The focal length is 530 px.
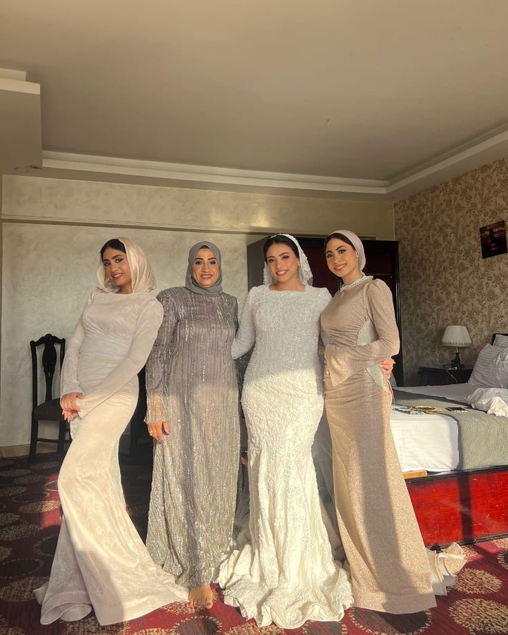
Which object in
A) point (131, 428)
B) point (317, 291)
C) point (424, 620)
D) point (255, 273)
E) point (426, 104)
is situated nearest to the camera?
point (424, 620)

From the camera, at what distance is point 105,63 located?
344 cm

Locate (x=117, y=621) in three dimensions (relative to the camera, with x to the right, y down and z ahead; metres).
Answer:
(-0.54, 1.20, 2.07)

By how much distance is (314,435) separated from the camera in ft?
8.21

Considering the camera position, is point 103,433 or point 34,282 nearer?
point 103,433

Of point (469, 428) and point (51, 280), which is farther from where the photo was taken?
point (51, 280)

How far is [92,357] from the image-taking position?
2.33 meters

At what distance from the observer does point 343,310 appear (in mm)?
2379

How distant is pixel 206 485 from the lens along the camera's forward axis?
2.46 meters

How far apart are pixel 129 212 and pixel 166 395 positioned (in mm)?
3651

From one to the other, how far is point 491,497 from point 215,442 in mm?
1603

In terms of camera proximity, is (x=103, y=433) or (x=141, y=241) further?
(x=141, y=241)

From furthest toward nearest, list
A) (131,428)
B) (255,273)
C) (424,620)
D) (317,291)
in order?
(255,273), (131,428), (317,291), (424,620)

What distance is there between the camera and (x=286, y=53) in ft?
11.1

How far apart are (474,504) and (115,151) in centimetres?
423

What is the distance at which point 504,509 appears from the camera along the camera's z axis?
115 inches

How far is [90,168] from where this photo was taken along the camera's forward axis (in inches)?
204

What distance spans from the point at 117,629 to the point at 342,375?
1.36m

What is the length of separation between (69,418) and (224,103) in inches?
112

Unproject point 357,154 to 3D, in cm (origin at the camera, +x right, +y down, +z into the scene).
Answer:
(104, -164, 530)

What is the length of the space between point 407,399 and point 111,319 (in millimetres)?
2364

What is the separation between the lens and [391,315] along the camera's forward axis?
2.34 m

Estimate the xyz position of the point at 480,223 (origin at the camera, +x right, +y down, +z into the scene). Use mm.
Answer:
(2331, -969, 5414)
